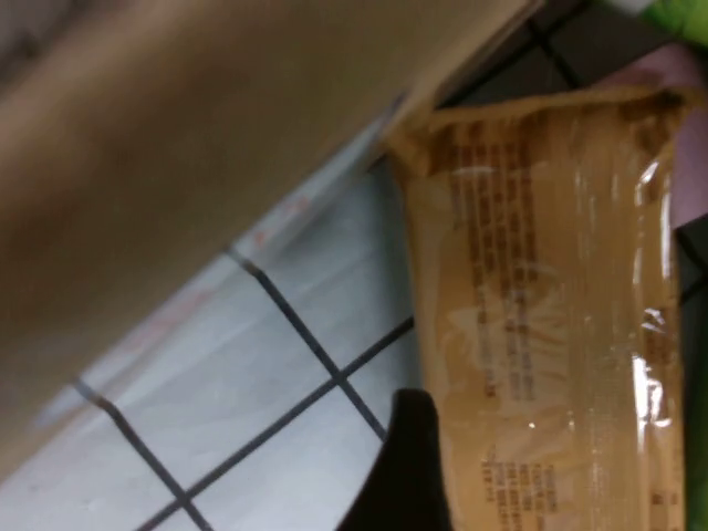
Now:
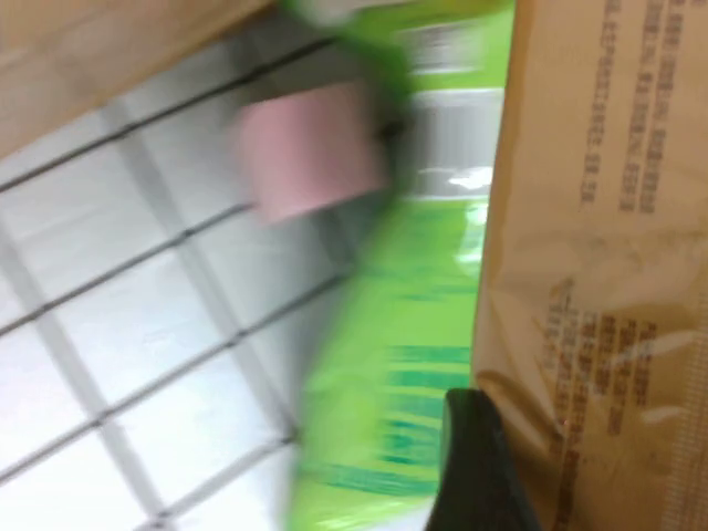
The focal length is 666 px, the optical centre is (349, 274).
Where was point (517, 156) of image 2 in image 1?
moved
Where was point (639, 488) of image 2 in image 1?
out of view
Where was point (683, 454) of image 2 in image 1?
out of view
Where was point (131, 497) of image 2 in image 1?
out of view
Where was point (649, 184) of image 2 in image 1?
moved
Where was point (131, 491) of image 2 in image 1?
out of view
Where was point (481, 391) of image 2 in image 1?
on the gripper
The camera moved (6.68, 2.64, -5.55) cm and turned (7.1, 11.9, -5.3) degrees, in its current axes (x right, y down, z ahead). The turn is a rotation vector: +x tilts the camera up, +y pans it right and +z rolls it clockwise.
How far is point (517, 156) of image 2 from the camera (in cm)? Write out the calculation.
Same point in image 1: it moved, so can't triangulate
Estimated depth ≈ 10.0 cm
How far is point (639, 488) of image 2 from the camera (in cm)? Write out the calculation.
Same point in image 1: out of view, so can't triangulate
Estimated depth ≈ 10.3 cm
